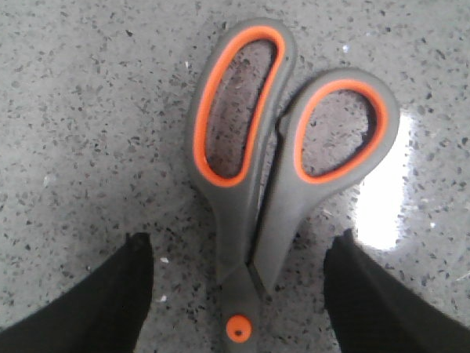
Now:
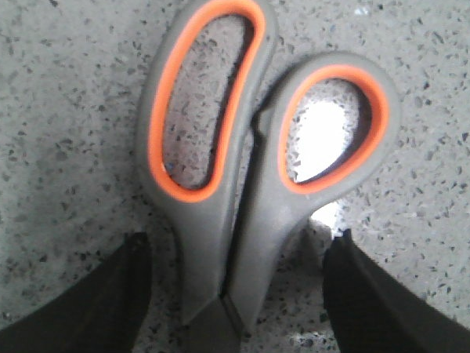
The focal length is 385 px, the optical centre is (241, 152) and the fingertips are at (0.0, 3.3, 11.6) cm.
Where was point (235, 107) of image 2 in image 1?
[259, 113]
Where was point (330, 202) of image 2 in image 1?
[338, 193]
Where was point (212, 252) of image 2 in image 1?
[239, 227]
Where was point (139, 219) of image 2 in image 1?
[186, 199]
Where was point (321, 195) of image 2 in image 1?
[329, 186]
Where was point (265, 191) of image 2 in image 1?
[282, 180]
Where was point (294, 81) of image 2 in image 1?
[309, 92]
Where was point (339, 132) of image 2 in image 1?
[349, 135]
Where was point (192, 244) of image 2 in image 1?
[225, 221]
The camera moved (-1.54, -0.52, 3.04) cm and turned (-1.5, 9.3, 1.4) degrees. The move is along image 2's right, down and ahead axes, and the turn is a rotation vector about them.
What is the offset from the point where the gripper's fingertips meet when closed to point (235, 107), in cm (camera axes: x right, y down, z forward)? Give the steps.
Match in image 1: (259, 113)
Lens distortion: small
With the camera's turn undone = (259, 113) rotated by (1.5, -9.3, -1.4) degrees = (195, 103)
Parallax in x = 195 - 235 = -40 px
Pixels from centre = 195 - 241 = -46 px
Depth = (focal length * move right - pixels from centre * move ahead) / parallax = (385 * (-1.54) - (-46) * 3.04) / (-40) = (-592.9 - (-139.84)) / (-40) = -453.06 / (-40) = 11.3 cm
Right of the camera = (x - centre x) * depth / focal length = (235 - 241) * 11.3 / 385 = -0.2 cm
Down from the camera = (y - centre y) * depth / focal length = (107 - 152) * 11.3 / 385 = -1.3 cm
Offset = (right, down, depth) - fingertips = (-0.2, -1.3, 11.3) - (0.0, 3.3, 11.6) = (-0.2, -4.6, -0.3) cm
Would closing now pinch that exact spot? no
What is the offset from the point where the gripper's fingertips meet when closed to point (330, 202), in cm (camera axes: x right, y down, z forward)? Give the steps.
Match in image 1: (338, 193)
Lens distortion: small
With the camera's turn undone = (338, 193) rotated by (1.5, -9.3, -1.4) degrees = (274, 180)
Parallax in x = 274 - 330 = -56 px
Pixels from centre = 274 - 241 = 33 px
Depth = (focal length * move right - pixels from centre * move ahead) / parallax = (385 * (-1.54) - 33 * 3.04) / (-56) = (-592.9 - 100.32) / (-56) = -693.22 / (-56) = 12.4 cm
Right of the camera = (x - centre x) * depth / focal length = (330 - 241) * 12.4 / 385 = 2.9 cm
Down from the camera = (y - centre y) * depth / focal length = (202 - 152) * 12.4 / 385 = 1.6 cm
Offset = (right, down, depth) - fingertips = (2.9, 1.6, 12.4) - (0.0, 3.3, 11.6) = (2.9, -1.7, 0.8) cm
Would closing now pinch that exact spot? maybe
